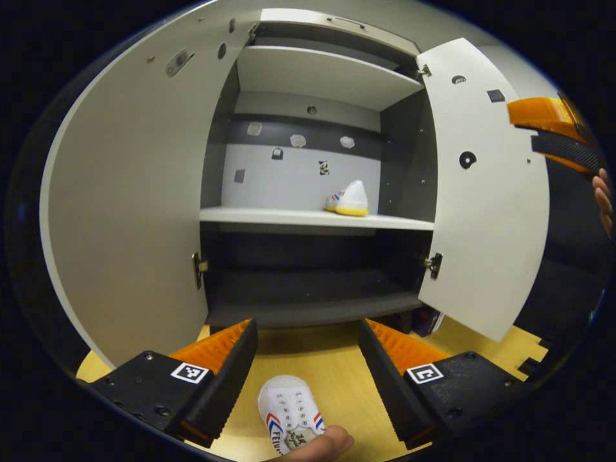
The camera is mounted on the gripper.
Tell me the distance from the camera to the point at (258, 83).
Answer: 17.3 in
What is the depth value of the point at (419, 167)?
Answer: 16.8 in
Work out how far the point at (245, 172) is from the camera's viewpoint.
Answer: 20.9 in
What's the range from the camera to the point at (446, 121)?
Answer: 12.1 in
Using depth, how far is the point at (419, 167) from the point at (446, 121)?
Answer: 6.1 in
How far from the camera would you say the point at (215, 299) is?
Answer: 13.5 in
Would the point at (314, 343) be more than 40 in from the camera in this shot?
Answer: no
